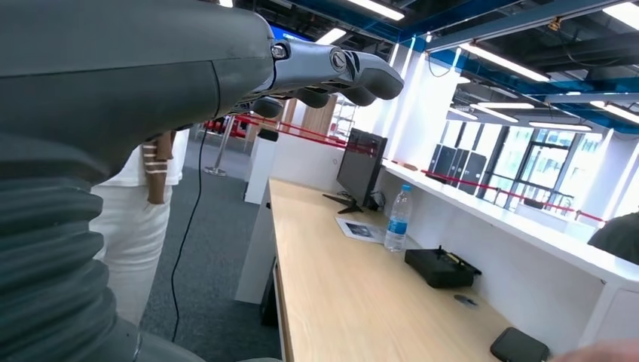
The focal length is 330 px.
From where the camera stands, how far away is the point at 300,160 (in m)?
1.706

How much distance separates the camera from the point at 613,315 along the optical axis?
0.459 metres

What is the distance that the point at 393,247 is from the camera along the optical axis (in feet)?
3.591

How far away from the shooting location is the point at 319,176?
173.5cm

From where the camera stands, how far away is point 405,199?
3.556 feet
